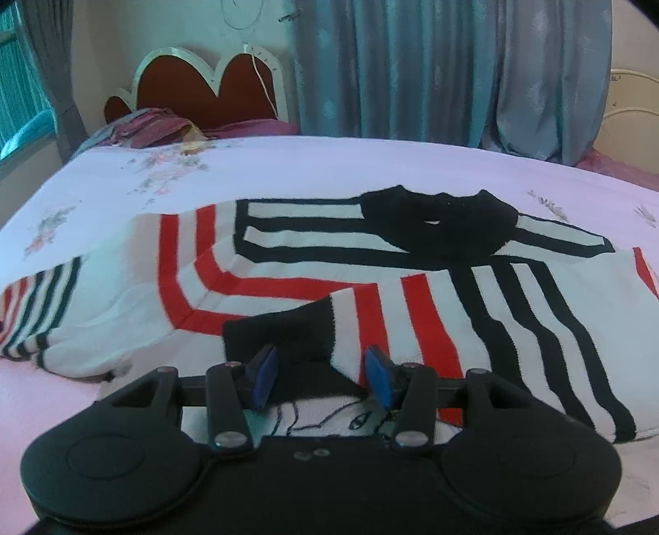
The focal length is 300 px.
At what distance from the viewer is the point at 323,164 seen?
0.354 meters

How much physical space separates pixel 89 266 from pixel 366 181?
30.6cm

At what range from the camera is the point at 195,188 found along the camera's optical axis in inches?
13.58

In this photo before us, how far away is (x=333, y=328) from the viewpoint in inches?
7.14

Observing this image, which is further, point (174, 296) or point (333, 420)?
point (174, 296)

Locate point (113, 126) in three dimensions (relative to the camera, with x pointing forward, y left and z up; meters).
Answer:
(1.034, 0.955, 0.698)

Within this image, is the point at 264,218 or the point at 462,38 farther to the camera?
the point at 462,38

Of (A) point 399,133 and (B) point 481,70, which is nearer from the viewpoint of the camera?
(B) point 481,70

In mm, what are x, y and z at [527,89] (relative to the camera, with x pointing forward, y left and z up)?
(880, -855, 791)

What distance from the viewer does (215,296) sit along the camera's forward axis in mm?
214

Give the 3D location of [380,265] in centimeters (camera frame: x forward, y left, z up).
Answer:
(22.3, -4.3, 1.0)

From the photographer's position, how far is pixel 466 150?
1.217 feet

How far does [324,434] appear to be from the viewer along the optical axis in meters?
0.141

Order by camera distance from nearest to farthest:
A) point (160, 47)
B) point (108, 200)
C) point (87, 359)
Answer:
point (87, 359) → point (108, 200) → point (160, 47)

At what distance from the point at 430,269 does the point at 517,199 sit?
0.166 metres

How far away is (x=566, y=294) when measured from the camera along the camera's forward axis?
0.587 feet

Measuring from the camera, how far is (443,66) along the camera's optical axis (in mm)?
998

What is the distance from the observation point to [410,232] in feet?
0.807

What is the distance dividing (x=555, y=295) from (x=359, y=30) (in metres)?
1.327

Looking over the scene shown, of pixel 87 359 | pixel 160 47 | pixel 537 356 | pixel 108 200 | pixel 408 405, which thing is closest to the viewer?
pixel 408 405

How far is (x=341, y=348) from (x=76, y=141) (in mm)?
2269

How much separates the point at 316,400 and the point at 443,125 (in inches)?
54.37

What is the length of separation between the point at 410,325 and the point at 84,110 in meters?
2.403
